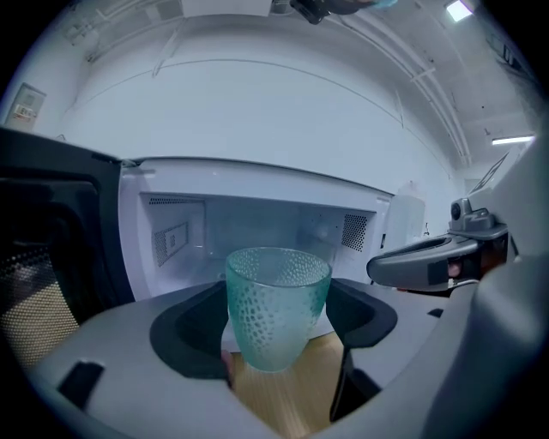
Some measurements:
### In this photo, does the spot at (244, 214) lie less than 10 cm from the point the shot was taken from? (yes/no)
No

### How far does the spot at (347, 255) lie from the point of view of this shot (cm)?
About 20.1 cm

### camera to the spot at (359, 180) distance pls
(in cm)
About 13.3 cm

### What is the depth value of the spot at (323, 190) (cm)?
About 12.3 cm

### I want to know how far the spot at (221, 196) is from the camera. (in cm)
About 10.5 cm

### please estimate depth for the spot at (303, 180)
(in cm)
About 11.6 cm

